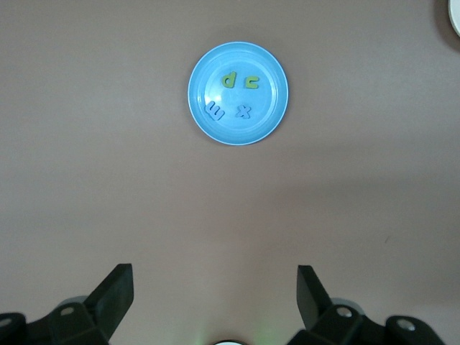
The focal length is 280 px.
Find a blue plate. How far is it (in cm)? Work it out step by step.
Position in the image: (241, 131)
Opposite edges: (238, 42), (238, 145)
Size in the image = 145 − 42 = 103 px
True size ≈ 20.0 cm
Distance = focal length × true size ÷ size in the image = 280 × 20.0 ÷ 103 = 54.4 cm
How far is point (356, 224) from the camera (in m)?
0.621
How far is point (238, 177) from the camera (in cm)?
60.8
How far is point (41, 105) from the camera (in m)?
0.591
